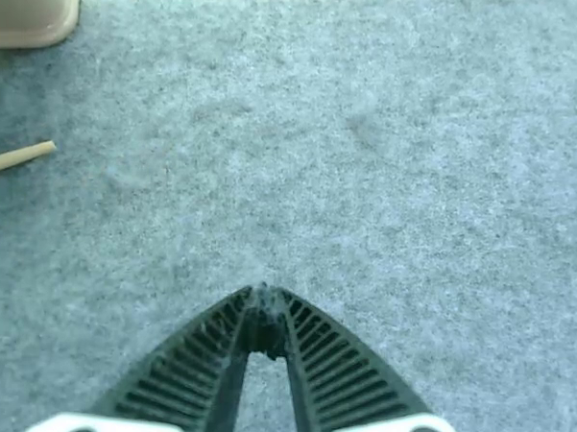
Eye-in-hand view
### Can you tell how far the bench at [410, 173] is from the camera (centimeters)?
19.1 centimeters

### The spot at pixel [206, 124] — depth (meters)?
0.193 meters

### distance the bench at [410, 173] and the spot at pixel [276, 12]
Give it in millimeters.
110 millimeters

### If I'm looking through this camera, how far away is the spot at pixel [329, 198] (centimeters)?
18.4 centimeters

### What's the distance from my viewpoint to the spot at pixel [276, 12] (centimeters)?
22.3 centimeters

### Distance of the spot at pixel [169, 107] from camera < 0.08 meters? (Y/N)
N

